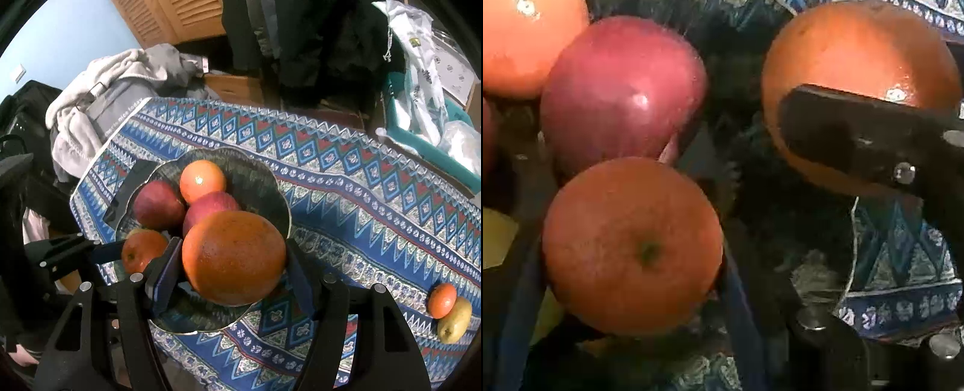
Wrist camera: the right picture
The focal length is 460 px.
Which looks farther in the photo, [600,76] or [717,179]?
[717,179]

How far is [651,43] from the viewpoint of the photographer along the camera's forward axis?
0.16m

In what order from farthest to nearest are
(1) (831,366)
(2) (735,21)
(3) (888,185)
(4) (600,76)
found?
(2) (735,21), (4) (600,76), (3) (888,185), (1) (831,366)

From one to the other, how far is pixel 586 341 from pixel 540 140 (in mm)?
96

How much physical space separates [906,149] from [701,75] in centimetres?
10.7

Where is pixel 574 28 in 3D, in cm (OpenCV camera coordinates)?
(-6.2, -7.0, 17.5)

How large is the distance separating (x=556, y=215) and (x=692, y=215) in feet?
0.10

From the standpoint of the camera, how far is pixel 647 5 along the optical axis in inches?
8.53

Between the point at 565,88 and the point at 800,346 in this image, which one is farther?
the point at 565,88

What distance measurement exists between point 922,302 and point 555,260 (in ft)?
0.66

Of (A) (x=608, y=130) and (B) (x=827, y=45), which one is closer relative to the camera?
(B) (x=827, y=45)

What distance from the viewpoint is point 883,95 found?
109 millimetres

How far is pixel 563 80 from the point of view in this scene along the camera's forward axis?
15.4 cm

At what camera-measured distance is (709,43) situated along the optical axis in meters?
0.23

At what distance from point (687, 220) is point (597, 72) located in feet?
0.26

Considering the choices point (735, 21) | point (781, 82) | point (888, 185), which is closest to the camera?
point (888, 185)

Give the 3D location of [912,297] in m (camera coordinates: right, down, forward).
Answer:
(0.102, 0.057, 0.225)

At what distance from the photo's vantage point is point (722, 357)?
20.4 cm

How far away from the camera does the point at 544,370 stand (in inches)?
6.70

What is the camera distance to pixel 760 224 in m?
0.21

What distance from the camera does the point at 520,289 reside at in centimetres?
8.5

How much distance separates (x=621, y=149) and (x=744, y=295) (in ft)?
0.28

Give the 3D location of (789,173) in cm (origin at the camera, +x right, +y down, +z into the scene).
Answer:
(3.1, -1.0, 21.4)
